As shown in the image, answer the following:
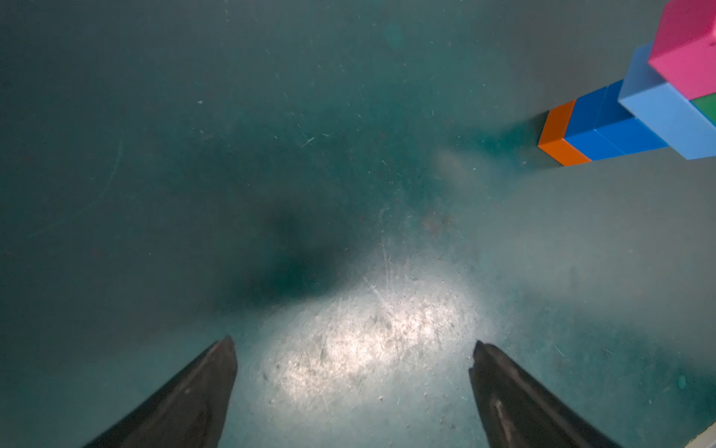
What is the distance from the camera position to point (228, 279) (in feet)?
0.447

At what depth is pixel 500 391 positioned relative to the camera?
0.254ft

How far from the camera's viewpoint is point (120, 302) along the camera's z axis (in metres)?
0.124

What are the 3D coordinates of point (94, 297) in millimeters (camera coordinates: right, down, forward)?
(-127, 36, 122)

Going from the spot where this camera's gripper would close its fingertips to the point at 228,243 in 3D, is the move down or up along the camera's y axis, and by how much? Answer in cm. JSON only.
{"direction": "up", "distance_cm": 3.7}

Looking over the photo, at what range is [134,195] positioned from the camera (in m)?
0.126

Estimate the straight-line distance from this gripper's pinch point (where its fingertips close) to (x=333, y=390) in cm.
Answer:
7.2

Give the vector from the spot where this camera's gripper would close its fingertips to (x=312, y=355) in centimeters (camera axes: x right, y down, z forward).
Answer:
(-2.5, 2.5, 5.1)

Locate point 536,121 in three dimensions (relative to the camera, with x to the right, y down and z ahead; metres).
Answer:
(0.136, -0.068, 0.189)

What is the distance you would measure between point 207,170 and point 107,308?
0.260ft

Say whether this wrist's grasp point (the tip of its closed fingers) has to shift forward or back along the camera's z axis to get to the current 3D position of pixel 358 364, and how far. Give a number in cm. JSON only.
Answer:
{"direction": "forward", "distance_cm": 5.8}

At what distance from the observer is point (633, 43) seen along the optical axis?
21.5cm

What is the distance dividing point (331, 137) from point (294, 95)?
0.031 meters

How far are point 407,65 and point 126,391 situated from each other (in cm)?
23.1

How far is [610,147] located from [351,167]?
0.537 feet

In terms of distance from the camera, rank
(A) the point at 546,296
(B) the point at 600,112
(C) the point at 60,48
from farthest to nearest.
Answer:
(A) the point at 546,296, (B) the point at 600,112, (C) the point at 60,48

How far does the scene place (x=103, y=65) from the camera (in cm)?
12.4

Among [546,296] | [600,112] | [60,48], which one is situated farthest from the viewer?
[546,296]

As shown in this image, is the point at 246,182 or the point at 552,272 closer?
the point at 246,182

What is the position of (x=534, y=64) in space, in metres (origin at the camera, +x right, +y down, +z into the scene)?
(0.136, -0.109, 0.189)

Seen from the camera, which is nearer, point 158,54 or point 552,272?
point 158,54

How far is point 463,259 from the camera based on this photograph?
0.172 meters

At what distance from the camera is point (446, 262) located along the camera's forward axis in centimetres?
16.9

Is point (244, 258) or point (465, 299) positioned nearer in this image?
point (244, 258)

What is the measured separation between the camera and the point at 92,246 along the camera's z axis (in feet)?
0.400

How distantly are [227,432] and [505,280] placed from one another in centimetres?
19.5

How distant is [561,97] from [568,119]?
3.7 centimetres
